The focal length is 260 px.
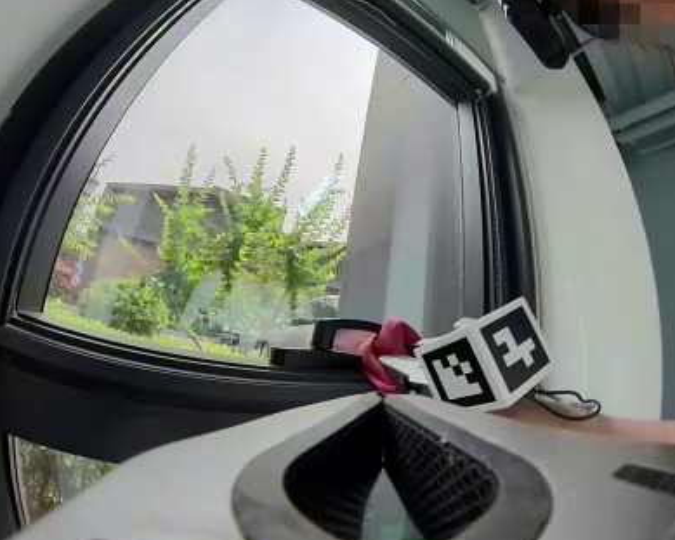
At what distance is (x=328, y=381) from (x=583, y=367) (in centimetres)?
44.2

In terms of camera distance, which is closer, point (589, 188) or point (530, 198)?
point (589, 188)

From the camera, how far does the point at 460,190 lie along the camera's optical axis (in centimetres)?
58.1

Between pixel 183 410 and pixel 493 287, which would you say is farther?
pixel 493 287

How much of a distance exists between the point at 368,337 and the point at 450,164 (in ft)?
1.75

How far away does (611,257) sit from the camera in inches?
12.37

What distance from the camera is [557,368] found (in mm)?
367

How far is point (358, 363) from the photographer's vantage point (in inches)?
12.80

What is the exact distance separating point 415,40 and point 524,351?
0.70 meters

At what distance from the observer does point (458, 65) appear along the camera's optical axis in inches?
20.89

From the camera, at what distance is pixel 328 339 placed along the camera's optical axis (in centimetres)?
31.4

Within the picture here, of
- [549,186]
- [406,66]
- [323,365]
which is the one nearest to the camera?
[323,365]

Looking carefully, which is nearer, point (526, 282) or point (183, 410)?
point (183, 410)

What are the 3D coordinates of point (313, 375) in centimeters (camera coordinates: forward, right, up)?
(27.2, -2.8, -11.3)

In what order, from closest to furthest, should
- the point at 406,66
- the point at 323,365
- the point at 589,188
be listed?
the point at 323,365
the point at 589,188
the point at 406,66

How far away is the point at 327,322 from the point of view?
1.042ft

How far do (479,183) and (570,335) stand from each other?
1.259 ft

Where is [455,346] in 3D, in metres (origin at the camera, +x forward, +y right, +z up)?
(0.175, 0.085, -0.057)

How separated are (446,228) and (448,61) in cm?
44.6

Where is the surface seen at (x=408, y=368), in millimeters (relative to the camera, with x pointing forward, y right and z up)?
(255, 72, -104)

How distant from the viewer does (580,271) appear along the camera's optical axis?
14.37 inches

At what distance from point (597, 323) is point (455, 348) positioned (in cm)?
39.2

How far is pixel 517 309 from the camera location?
172 mm
